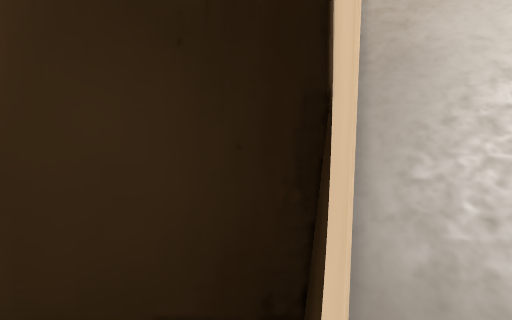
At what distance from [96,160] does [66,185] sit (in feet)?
0.04

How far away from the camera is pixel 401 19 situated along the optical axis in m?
1.07

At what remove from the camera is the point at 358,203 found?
670 millimetres

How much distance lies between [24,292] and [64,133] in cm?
4.4

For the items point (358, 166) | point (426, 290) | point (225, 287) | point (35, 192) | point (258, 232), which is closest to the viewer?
point (35, 192)

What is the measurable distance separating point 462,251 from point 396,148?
0.27 meters

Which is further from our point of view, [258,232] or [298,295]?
[298,295]

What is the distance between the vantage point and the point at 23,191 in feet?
0.25

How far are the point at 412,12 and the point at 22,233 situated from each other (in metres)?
1.32

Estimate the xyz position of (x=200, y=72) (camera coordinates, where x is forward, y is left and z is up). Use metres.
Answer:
(0.158, 0.030, 0.048)

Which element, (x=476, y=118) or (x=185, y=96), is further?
(x=476, y=118)

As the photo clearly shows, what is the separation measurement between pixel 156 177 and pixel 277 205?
8.56 inches

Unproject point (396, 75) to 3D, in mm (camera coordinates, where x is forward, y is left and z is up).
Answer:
(895, -433, 260)

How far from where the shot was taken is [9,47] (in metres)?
0.07

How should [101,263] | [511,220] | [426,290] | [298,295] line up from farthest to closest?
[511,220] > [426,290] > [298,295] > [101,263]

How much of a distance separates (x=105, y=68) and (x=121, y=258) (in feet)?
0.23

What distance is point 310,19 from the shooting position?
494 mm

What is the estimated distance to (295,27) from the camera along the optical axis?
383mm

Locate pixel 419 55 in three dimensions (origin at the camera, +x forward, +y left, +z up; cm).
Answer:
(92.5, -52.1, 33.3)

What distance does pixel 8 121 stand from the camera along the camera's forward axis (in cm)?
7.2

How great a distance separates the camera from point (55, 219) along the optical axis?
0.276ft

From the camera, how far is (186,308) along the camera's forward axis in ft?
0.50

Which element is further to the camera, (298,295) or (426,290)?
(426,290)
